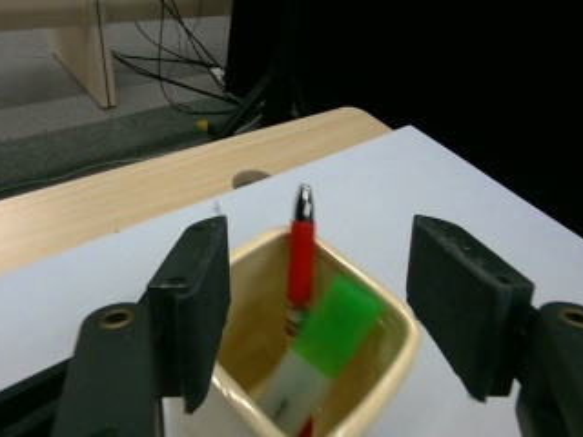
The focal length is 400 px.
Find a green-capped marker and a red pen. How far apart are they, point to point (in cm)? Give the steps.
Green-capped marker: at (330, 332), depth ≈ 16.0 cm
Red pen: at (299, 254), depth ≈ 17.8 cm
Gap across the image ≈ 3.2 cm
Depth gap = 17.8 − 16.0 = 1.8 cm
Total distance = √(gap across the image² + depth gap²) = √(3.2² + 1.8²) = 3.7 cm
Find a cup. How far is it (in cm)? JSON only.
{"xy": [398, 343], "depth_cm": 16.6}
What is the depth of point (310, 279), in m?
0.18
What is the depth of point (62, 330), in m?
0.25
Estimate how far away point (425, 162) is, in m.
0.48
